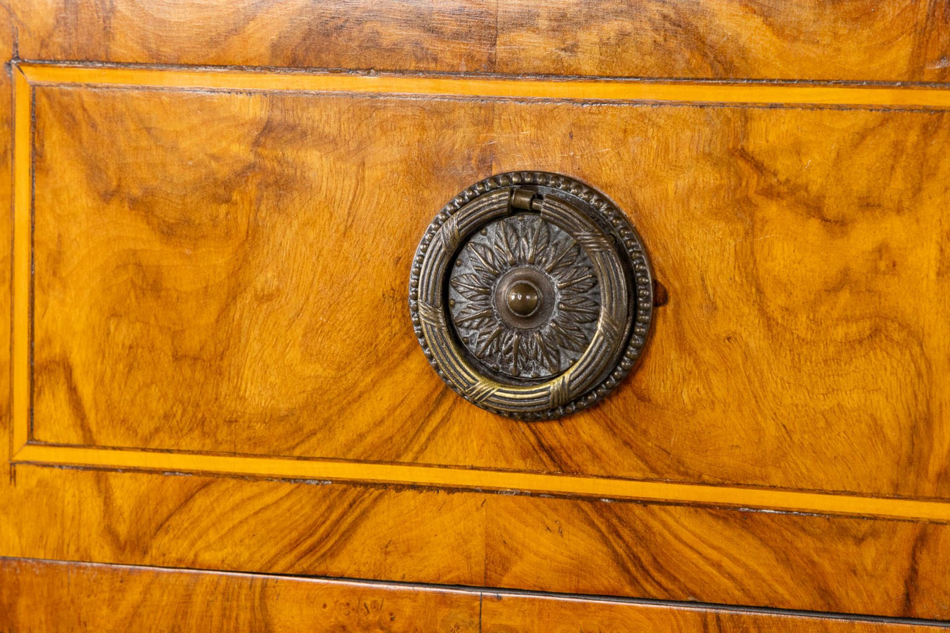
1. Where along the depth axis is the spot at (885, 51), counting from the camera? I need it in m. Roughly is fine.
Its depth is about 0.24 meters.
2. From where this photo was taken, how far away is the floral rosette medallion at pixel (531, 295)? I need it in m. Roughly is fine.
About 0.25 meters.
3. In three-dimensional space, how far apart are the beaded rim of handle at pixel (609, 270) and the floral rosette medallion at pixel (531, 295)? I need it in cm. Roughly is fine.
roughly 2 centimeters
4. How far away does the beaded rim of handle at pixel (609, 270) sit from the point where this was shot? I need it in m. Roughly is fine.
0.24 meters or so.
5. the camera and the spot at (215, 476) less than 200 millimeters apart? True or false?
false
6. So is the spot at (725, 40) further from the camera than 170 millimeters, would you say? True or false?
true
